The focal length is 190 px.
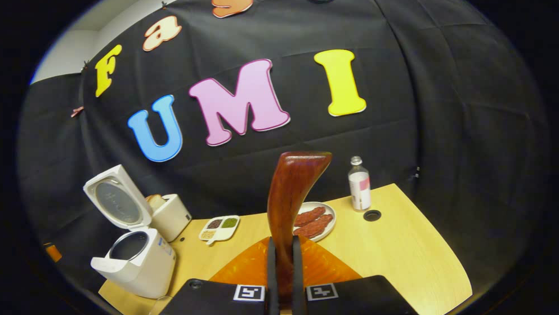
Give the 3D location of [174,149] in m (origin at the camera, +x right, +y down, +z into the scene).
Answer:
(-0.486, -0.043, 0.734)

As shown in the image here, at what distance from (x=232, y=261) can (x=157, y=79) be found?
90.6 centimetres

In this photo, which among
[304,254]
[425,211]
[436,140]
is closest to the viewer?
[304,254]

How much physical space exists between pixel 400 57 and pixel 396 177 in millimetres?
666

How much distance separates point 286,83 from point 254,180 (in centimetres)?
47.6

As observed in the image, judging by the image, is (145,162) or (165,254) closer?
(165,254)

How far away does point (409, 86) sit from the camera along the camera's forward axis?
2.015 ft

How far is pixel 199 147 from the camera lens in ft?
2.41

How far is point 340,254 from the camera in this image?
14.93 inches

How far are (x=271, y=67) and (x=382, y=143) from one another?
0.59 meters

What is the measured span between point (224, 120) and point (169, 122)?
27.4 cm

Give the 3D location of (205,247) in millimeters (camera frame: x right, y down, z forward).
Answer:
(-273, 374, 550)

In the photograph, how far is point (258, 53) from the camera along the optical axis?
0.61 metres

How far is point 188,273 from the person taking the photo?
41.5cm

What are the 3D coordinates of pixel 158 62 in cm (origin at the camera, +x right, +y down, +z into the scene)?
(-58.5, -51.6, 60.0)

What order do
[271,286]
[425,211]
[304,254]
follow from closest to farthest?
[271,286] → [304,254] → [425,211]

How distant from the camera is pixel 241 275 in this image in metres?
0.08

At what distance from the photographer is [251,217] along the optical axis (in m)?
0.68

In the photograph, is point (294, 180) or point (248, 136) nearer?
point (294, 180)

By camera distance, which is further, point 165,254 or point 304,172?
point 165,254

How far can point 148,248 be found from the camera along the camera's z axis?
358 millimetres

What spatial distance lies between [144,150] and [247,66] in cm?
67.1

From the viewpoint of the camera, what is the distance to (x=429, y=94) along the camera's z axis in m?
0.53
